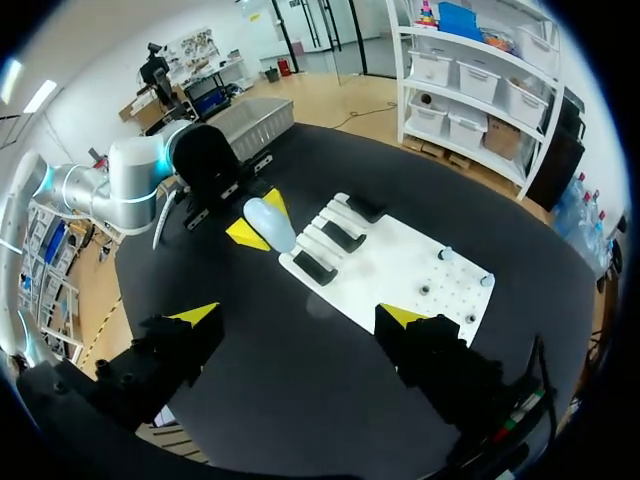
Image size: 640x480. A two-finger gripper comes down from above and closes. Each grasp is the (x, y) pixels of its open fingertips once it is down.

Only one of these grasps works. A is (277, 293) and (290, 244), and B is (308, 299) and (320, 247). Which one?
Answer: B

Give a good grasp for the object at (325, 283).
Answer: [[306, 285], [327, 260]]

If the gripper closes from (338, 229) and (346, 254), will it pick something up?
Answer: No

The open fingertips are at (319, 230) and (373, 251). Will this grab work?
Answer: Yes

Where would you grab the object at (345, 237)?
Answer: [[335, 252], [353, 231]]

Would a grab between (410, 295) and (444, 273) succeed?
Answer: No

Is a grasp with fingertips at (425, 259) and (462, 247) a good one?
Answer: Yes

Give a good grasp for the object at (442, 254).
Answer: [[437, 262], [451, 244]]

